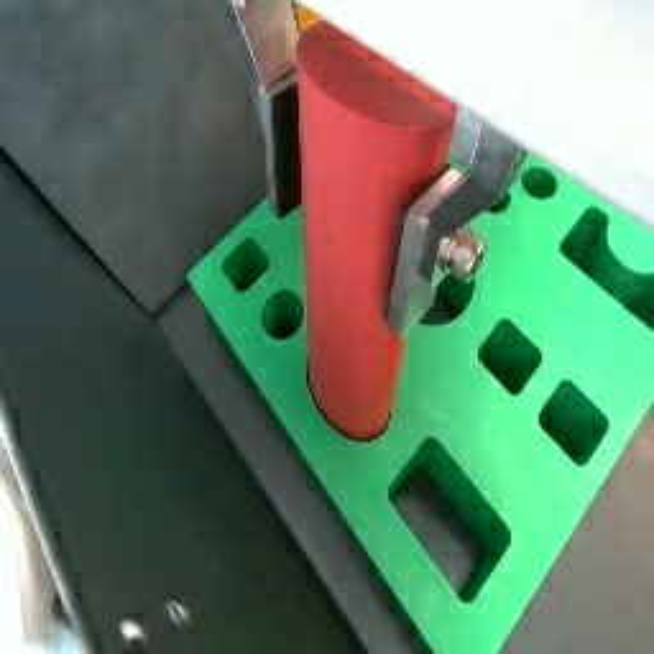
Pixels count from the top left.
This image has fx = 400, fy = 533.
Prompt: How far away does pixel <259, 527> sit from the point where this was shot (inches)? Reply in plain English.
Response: Pixel <259, 527> sits 8.7 in from the camera.

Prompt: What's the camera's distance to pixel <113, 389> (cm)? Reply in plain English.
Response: The range from the camera to pixel <113, 389> is 19.5 cm.

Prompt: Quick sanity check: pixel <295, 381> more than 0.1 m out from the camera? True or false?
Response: true

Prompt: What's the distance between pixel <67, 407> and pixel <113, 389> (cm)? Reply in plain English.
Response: Between pixel <67, 407> and pixel <113, 389>, the distance is 3.7 cm.

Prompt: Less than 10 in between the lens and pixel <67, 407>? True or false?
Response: true

